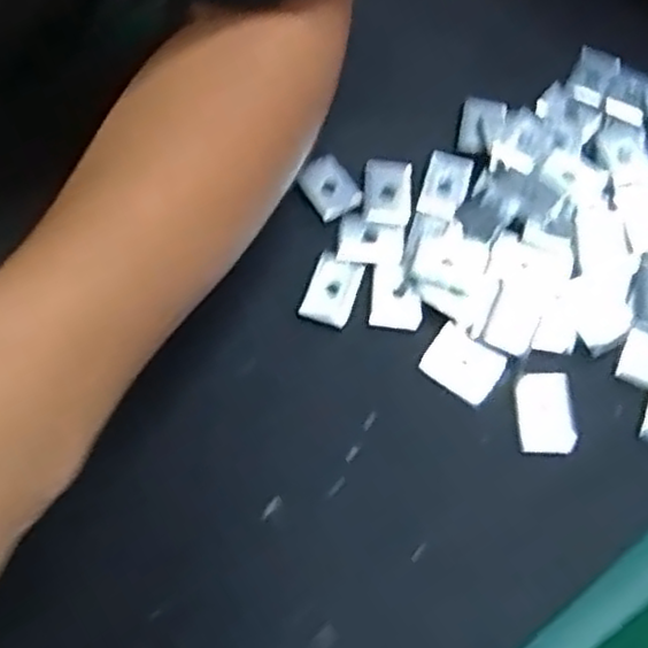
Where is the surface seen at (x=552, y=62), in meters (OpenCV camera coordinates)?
(0.121, -0.138, 0.410)

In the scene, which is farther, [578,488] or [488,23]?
[488,23]

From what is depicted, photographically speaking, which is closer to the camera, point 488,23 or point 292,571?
point 292,571

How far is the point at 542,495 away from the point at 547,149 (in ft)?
0.484

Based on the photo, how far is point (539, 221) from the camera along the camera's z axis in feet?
1.082

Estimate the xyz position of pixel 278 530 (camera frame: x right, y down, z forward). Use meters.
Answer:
(-0.016, 0.072, 0.286)

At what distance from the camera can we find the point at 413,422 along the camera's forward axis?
12.08 inches

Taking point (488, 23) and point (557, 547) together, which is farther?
point (488, 23)

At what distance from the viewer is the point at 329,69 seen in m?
0.289

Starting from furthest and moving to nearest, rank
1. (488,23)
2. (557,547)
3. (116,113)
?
(488,23) > (557,547) > (116,113)

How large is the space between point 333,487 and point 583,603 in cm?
9.6

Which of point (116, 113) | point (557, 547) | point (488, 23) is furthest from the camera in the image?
point (488, 23)

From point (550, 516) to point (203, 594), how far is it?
5.02 inches

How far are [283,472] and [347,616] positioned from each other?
0.052 meters

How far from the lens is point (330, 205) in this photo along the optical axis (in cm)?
33.8

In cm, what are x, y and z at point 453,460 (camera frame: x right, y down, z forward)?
(4.8, 5.0, 30.3)

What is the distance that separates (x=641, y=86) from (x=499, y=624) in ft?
0.814

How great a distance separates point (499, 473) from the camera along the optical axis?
0.303 meters

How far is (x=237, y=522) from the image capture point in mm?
286

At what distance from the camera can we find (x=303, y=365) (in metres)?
0.310

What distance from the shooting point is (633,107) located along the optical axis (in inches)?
14.51

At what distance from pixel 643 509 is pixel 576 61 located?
21.7 centimetres

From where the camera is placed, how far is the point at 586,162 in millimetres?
343
